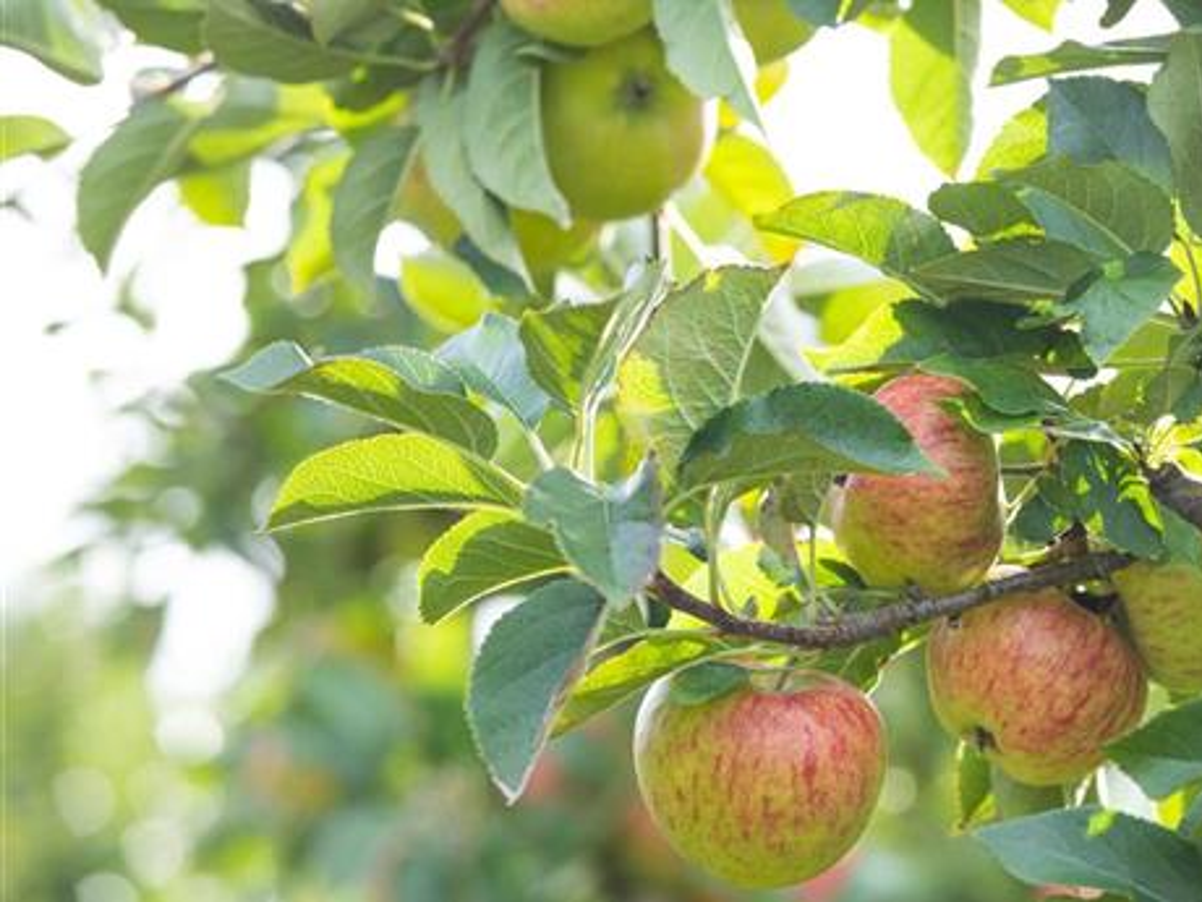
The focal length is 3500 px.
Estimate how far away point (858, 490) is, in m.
1.105
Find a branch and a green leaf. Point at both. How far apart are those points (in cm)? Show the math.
Branch: at (881, 615), depth: about 109.1 cm
Green leaf: at (374, 390), depth: about 99.9 cm
Difference in the image plane: about 16.1 cm
Depth difference = 109.1 - 99.9 = 9.2 cm
Distance = sqrt(difference in the image plane^2 + depth difference^2) = sqrt(16.1^2 + 9.2^2) = 18.5 cm
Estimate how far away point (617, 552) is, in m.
0.943
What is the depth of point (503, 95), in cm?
135.5
